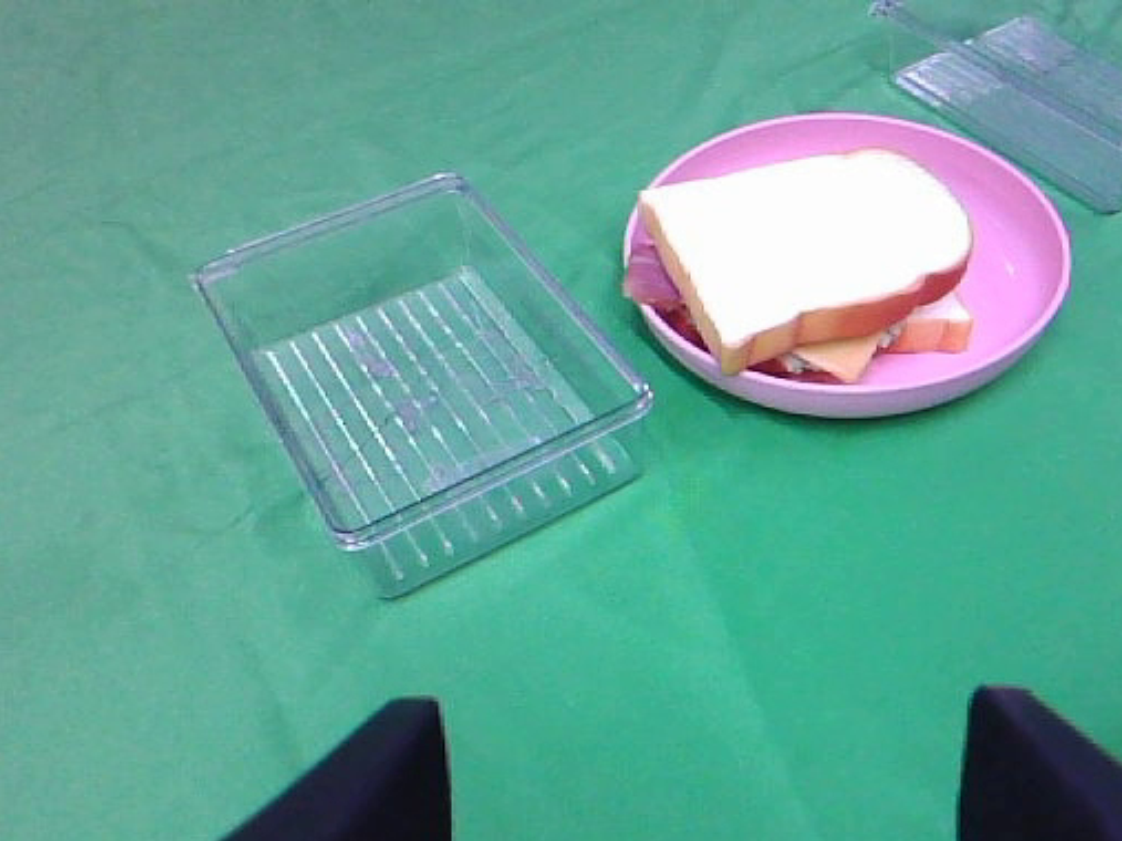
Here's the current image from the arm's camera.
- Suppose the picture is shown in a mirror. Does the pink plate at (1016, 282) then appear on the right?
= no
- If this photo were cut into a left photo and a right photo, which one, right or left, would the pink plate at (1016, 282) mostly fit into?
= right
